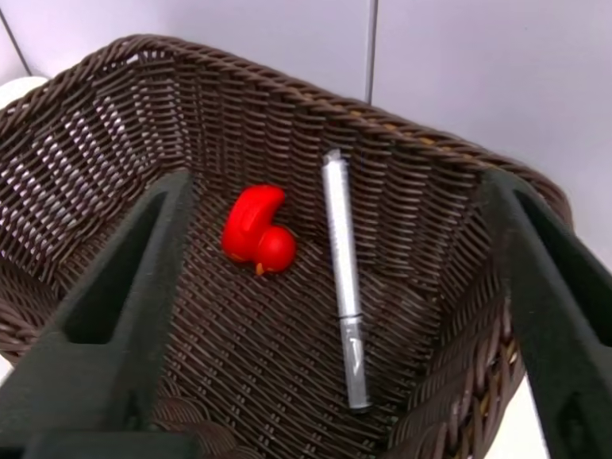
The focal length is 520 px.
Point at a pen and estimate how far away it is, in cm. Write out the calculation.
Position in the image: (344, 275)
Edges: (333, 149), (358, 411)
Apparent span = √((358 − 333)² + (411 − 149)²) = 263 px
True span ≈ 14.3 cm
Depth = focal length × true span / apparent span = 520 × 14.3 / 263 = 28.3 cm
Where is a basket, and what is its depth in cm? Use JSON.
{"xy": [15, 180], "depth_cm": 30.8}
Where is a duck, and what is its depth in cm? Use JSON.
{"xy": [256, 227], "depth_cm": 30.7}
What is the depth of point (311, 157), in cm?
31.2
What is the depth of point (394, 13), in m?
0.24
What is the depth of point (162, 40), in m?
0.34
